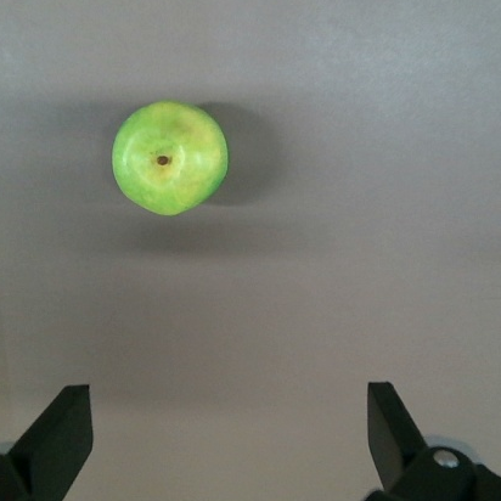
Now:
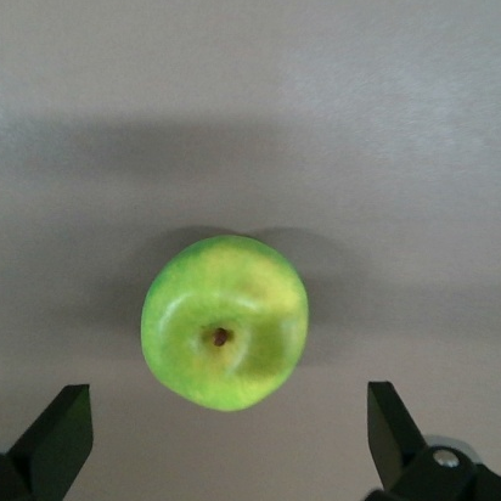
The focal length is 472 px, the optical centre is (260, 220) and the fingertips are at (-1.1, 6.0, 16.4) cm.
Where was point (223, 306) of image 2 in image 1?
[163, 137]
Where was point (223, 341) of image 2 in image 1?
[164, 162]
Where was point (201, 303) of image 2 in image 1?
[148, 134]
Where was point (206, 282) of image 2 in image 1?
[151, 122]
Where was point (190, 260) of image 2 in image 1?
[142, 110]
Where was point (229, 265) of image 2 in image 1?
[167, 111]
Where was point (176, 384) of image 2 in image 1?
[135, 192]
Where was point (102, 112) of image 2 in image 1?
[83, 17]
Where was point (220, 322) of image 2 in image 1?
[162, 150]
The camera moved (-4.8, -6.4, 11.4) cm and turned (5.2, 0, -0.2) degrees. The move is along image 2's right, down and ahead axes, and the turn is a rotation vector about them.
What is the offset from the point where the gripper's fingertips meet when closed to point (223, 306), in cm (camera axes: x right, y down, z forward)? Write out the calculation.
In image 1: (163, 137)
Lens distortion: small
With the camera's turn undone = (163, 137) rotated by (-5.2, 0, 0.2) degrees = (164, 180)
Disparity in y = 180 - 306 = -126 px
Pixels from centre = 180 - 220 = -40 px
Depth = (focal length * move down - pixels from centre * move ahead) / disparity = (472 * (-6.4) - (-40) * 11.4) / (-126) = (-3020.8 - (-456)) / (-126) = -2564.8 / (-126) = 20.4 cm
Right of the camera = (x - centre x) * depth / focal length = (223 - 260) * 20.4 / 472 = -1.6 cm
Down from the camera = (y - centre y) * depth / focal length = (306 - 220) * 20.4 / 472 = 3.7 cm
Offset = (right, down, depth) - fingertips = (-1.6, 3.7, 20.4) - (-1.1, 6.0, 16.4) = (-0.5, -2.3, 4.0) cm
Between the fingers? no
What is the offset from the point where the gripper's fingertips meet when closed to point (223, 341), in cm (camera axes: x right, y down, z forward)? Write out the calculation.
In image 1: (164, 162)
Lens distortion: small
With the camera's turn undone = (164, 162) rotated by (-5.2, 0, 0.2) degrees = (165, 205)
Disparity in y = 205 - 341 = -136 px
Pixels from centre = 205 - 220 = -15 px
Depth = (focal length * move down - pixels from centre * move ahead) / disparity = (472 * (-6.4) - (-15) * 11.4) / (-136) = (-3020.8 - (-171)) / (-136) = -2849.8 / (-136) = 21.0 cm
Right of the camera = (x - centre x) * depth / focal length = (223 - 260) * 21.0 / 472 = -1.6 cm
Down from the camera = (y - centre y) * depth / focal length = (341 - 220) * 21.0 / 472 = 5.4 cm
Offset = (right, down, depth) - fingertips = (-1.6, 5.4, 21.0) - (-1.1, 6.0, 16.4) = (-0.5, -0.6, 4.6) cm
Between the fingers? no
